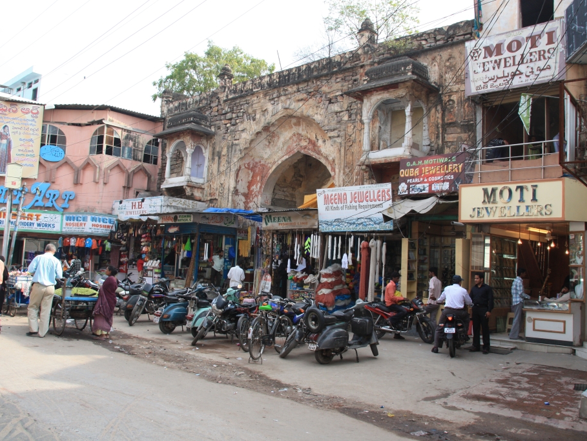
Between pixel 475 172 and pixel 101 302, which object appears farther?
pixel 475 172

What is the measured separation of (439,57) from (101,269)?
54.0ft

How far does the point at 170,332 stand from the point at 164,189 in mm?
9762

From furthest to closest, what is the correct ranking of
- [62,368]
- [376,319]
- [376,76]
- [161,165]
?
[161,165] > [376,76] > [376,319] > [62,368]

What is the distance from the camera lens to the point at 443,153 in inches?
485

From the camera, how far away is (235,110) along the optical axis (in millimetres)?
18288

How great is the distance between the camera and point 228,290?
10024mm

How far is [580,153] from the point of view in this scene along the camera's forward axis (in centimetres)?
767

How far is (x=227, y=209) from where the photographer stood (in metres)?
15.5

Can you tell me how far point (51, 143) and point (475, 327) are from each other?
20.4 metres

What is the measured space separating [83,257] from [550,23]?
19469 millimetres

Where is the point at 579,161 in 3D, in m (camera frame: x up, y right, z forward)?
(0.85, 4.11, 6.91)

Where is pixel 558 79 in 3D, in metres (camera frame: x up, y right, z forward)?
(3.04, 5.72, 10.36)

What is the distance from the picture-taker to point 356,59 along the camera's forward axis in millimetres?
14914

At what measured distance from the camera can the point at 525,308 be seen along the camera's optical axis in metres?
9.76

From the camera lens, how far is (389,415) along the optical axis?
18.1 ft

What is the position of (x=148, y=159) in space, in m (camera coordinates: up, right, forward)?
(3.02, -7.16, 23.56)

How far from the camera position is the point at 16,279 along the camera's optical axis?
11687 millimetres

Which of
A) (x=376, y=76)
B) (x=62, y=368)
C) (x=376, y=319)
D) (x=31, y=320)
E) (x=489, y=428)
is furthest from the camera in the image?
(x=376, y=76)

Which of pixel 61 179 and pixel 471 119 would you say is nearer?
pixel 471 119

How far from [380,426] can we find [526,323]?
6.11 meters

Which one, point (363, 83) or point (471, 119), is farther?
point (363, 83)

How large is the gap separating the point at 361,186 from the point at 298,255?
309 cm
